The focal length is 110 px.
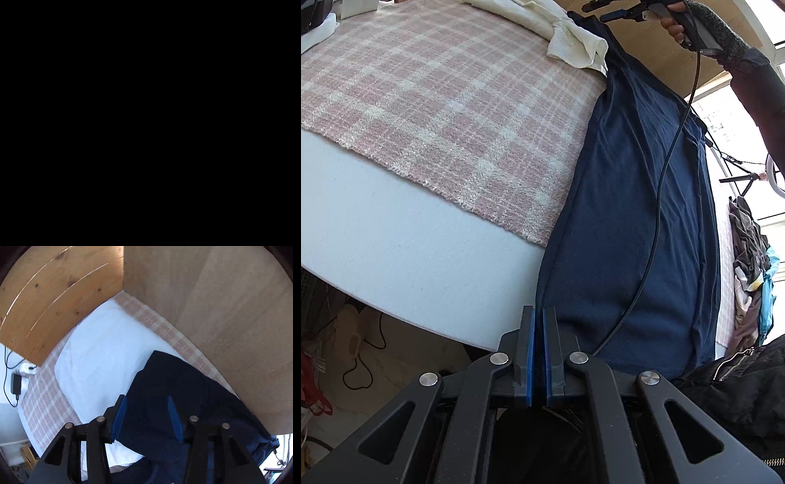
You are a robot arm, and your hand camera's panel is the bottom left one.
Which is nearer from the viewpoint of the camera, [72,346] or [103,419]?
[103,419]

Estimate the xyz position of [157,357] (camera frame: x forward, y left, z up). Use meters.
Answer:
(0.176, -0.017, 0.016)

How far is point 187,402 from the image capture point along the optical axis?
0.538 feet

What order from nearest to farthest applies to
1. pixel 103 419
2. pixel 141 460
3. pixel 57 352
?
pixel 103 419 < pixel 141 460 < pixel 57 352

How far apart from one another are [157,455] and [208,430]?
0.123 metres

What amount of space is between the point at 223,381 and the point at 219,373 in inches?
0.81

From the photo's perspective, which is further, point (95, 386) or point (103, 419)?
point (95, 386)

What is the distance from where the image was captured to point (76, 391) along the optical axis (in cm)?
16.0

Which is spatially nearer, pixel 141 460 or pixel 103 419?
pixel 103 419

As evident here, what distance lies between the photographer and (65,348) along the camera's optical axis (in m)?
0.184

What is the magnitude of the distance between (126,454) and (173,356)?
18.4 centimetres

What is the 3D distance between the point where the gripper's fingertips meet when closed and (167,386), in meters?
0.050

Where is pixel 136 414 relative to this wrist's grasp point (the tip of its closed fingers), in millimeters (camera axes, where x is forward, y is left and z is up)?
(29, 16, -34)

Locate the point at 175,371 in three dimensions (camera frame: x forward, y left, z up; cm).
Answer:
(17.3, -4.5, -0.7)

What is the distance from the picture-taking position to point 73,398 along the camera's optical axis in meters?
0.161

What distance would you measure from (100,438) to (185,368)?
155mm

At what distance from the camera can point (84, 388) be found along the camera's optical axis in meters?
0.159

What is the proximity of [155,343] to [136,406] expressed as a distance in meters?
0.103

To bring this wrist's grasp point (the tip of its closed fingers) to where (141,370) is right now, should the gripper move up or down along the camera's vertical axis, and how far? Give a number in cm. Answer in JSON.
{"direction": "up", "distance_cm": 3.2}

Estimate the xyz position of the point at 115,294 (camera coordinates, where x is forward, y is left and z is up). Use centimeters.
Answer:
(24.3, 8.1, 19.1)

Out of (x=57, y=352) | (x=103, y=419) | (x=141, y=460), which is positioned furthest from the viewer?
(x=57, y=352)

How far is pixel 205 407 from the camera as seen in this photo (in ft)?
0.536

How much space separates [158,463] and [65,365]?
0.248 meters

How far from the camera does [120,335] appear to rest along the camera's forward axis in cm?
17.7

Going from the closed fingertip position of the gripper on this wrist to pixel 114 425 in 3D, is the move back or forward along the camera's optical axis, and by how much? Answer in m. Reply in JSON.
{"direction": "back", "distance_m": 0.053}

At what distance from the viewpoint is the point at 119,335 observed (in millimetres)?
176

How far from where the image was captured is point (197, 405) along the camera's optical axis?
0.164 metres
